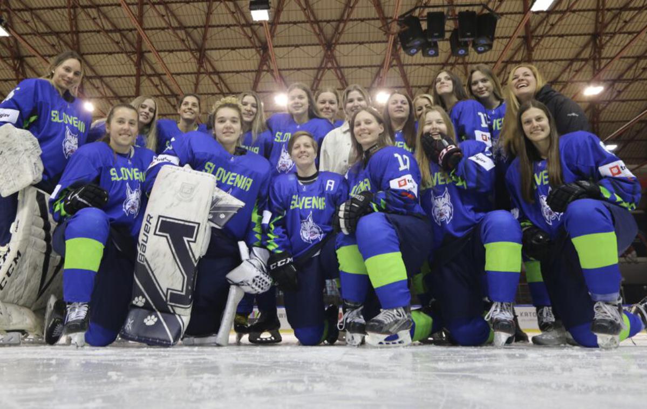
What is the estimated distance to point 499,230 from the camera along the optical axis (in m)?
2.19

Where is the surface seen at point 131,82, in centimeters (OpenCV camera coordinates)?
(-528, -335, 1268)

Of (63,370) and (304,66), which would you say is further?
(304,66)

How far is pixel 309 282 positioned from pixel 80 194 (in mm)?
1284

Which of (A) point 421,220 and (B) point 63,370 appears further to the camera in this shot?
(A) point 421,220

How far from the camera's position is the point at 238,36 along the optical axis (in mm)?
11070

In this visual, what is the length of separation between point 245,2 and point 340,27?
2236 millimetres

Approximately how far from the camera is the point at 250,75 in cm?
1237

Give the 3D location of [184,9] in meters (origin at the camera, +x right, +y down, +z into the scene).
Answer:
(-3.10, -4.34, 10.27)

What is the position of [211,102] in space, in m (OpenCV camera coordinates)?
(-3.28, -2.99, 13.55)

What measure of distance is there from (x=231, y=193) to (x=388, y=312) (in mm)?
1171

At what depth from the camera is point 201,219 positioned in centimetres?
231

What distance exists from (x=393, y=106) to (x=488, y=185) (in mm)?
841

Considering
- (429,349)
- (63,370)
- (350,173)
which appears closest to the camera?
(63,370)

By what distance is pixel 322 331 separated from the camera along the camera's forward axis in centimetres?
270

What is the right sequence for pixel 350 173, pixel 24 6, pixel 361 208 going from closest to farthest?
pixel 361 208 < pixel 350 173 < pixel 24 6

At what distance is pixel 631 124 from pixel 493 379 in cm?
1597

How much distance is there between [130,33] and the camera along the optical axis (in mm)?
11141

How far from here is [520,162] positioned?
2.39 meters

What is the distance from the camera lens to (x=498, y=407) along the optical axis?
0.72 metres

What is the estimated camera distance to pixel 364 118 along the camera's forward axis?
2.61 metres

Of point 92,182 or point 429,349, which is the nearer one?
point 429,349

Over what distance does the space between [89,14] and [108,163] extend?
962 centimetres
